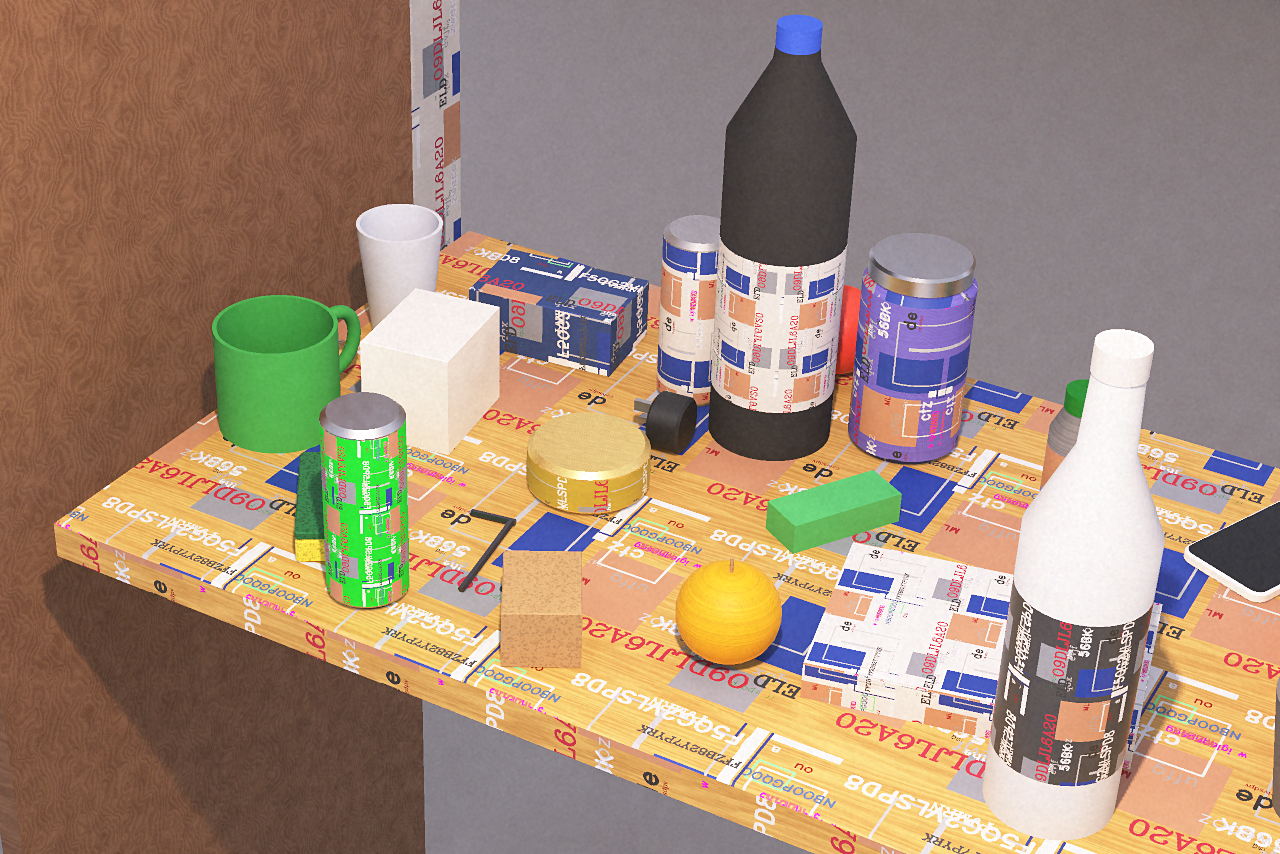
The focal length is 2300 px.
The box at 565,311 is at a depth of 1.70 m.
From the can at 365,499 to pixel 728,382 it is 0.31 m.
Depth comparison of the bottle at 1079,615 and the can at 365,499: the farther is the can.
The z-distance from the camera to pixel 1003,342 is 3.38 m.
The range from the camera to pixel 1160,662 is 1.44 m.
Relative to the camera, pixel 387,335 sits at a depth of 1.60 m.
From where the picture was taken, pixel 728,382 is about 1.61 m away.
